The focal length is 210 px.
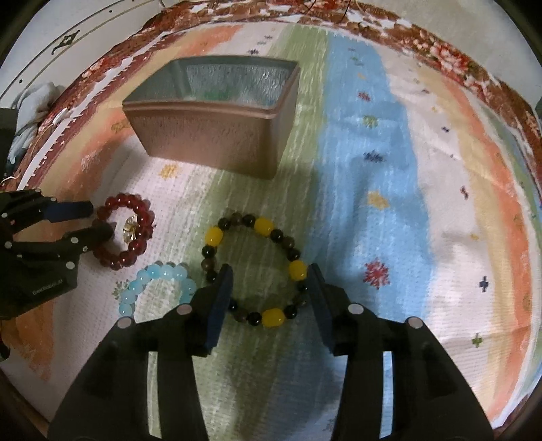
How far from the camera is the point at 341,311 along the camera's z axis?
0.071 m

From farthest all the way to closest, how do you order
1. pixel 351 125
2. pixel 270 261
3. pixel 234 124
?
pixel 351 125, pixel 270 261, pixel 234 124

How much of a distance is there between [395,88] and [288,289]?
34.7 cm

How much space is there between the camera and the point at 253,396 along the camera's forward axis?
0.100 m

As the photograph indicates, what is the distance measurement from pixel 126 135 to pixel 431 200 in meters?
0.354

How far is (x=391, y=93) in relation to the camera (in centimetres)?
23.9

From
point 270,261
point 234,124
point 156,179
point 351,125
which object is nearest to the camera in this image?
point 234,124

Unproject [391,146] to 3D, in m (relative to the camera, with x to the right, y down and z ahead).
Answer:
(0.129, -0.078, 0.186)

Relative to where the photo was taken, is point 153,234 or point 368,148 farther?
point 368,148

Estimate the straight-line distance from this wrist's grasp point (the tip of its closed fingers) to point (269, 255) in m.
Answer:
0.021

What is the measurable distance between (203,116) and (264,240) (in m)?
0.099

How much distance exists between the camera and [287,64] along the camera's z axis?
0.494 feet

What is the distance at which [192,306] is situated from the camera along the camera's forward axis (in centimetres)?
7.7

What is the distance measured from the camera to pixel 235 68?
0.546 ft

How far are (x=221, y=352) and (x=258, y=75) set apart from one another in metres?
0.238

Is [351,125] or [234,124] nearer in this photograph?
[234,124]

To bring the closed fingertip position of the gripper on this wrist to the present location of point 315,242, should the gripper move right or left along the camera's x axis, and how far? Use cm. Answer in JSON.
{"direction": "right", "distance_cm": 3.1}

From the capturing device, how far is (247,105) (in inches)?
4.42

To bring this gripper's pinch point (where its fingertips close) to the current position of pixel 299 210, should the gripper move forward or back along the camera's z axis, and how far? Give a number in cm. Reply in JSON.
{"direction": "forward", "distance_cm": 3.1}

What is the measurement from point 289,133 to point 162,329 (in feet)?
0.612

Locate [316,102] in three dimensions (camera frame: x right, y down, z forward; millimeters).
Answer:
(54, -140, 218)

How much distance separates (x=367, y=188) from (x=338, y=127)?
8.3 centimetres

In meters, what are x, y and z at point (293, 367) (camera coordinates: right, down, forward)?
(0.014, 0.095, 0.109)

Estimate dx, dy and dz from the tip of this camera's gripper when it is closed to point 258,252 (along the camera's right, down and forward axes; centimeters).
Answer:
(-1.0, -1.3, 1.9)

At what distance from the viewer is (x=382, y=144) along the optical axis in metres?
0.188

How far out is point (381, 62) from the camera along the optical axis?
296 mm
